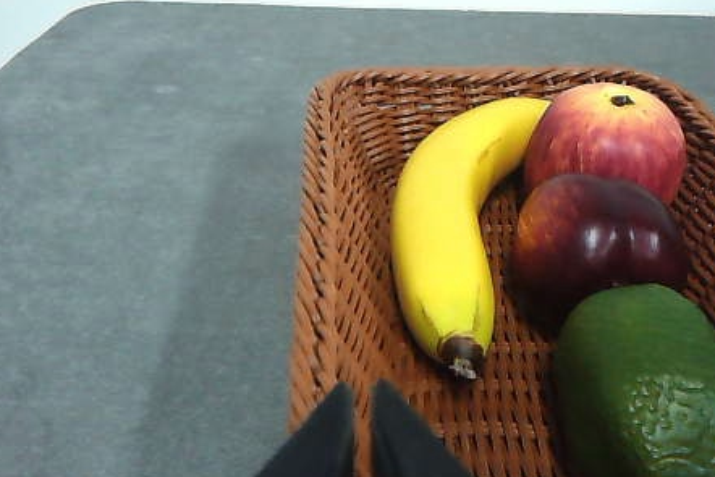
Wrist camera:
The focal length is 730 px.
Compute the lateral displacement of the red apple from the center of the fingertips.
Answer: 105mm right
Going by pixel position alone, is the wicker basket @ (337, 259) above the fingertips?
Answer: yes
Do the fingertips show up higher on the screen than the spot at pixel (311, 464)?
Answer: yes
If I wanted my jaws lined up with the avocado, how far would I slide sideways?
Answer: 82mm right
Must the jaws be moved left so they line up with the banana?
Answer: no
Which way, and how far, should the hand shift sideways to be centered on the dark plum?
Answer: 84mm right
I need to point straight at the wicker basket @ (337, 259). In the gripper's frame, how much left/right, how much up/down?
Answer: 10mm left, 29mm down
